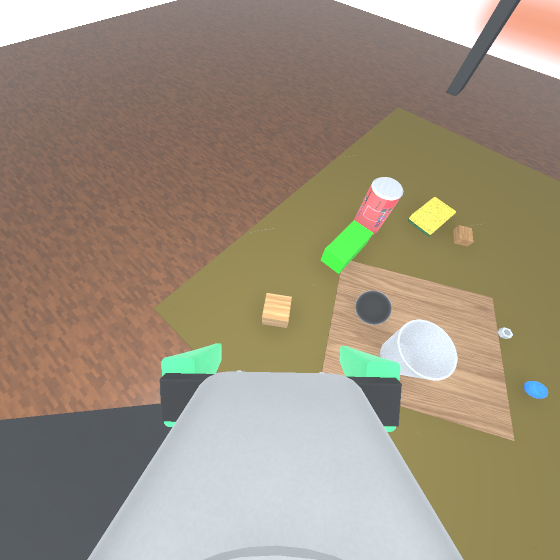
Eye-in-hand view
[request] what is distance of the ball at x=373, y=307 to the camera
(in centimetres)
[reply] 41.0
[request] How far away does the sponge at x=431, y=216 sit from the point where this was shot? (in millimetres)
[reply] 570
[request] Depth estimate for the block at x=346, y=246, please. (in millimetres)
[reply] 490
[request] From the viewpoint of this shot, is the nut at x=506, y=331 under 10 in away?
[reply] No.
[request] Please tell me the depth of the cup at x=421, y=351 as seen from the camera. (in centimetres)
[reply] 41.3
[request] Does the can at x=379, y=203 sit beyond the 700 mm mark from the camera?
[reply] No.
